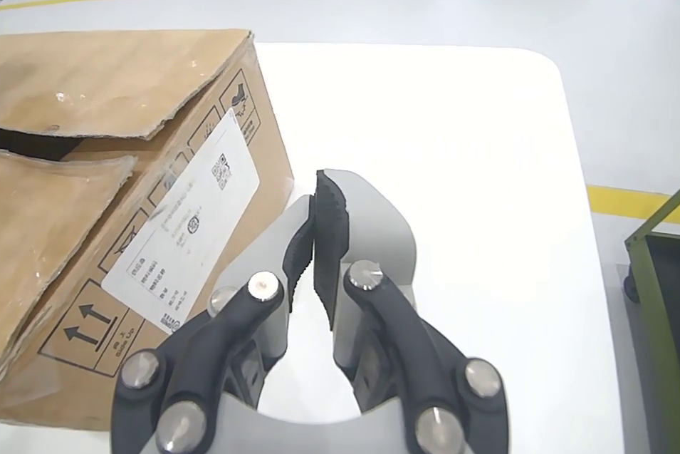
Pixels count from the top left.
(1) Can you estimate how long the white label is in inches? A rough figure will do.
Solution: Around 5in, longest side.
